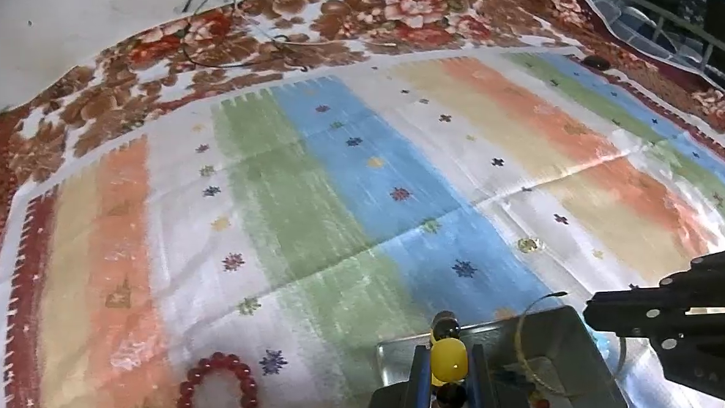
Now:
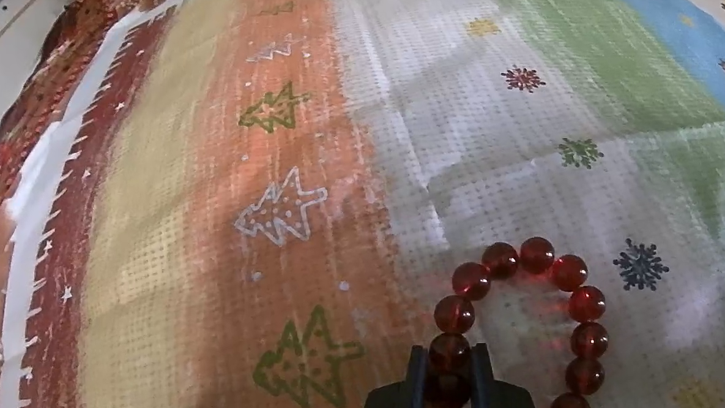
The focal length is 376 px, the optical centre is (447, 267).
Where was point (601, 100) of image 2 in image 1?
[275, 264]
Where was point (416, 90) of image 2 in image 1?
[181, 280]
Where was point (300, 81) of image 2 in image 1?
[131, 277]
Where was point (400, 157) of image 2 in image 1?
[173, 322]
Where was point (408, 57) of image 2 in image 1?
[180, 256]
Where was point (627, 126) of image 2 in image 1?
[283, 280]
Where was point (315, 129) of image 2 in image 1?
[139, 309]
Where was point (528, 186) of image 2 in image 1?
[223, 330]
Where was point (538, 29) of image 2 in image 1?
[253, 216]
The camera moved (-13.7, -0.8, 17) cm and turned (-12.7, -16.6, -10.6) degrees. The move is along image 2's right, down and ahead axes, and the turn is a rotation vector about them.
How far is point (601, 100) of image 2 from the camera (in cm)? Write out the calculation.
Same point in image 1: (275, 264)
Lens distortion: too large to triangulate
Estimated depth ≈ 17.7 cm
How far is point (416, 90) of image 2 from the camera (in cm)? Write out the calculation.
Same point in image 1: (181, 280)
Lens distortion: too large to triangulate
Estimated depth ≈ 17.7 cm
